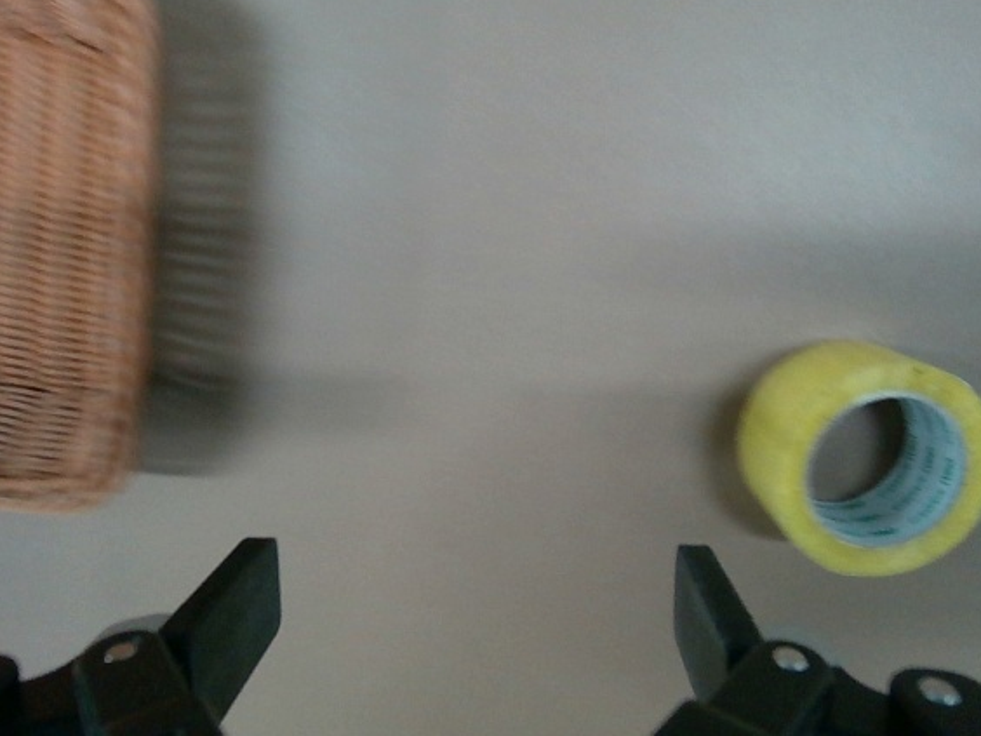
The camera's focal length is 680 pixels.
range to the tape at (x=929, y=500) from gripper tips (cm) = 26.8
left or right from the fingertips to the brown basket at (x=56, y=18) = left
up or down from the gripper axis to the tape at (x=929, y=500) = down
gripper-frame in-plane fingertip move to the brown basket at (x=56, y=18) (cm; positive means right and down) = [-19.5, -18.6]
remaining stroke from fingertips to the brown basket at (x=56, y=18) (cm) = 14.7
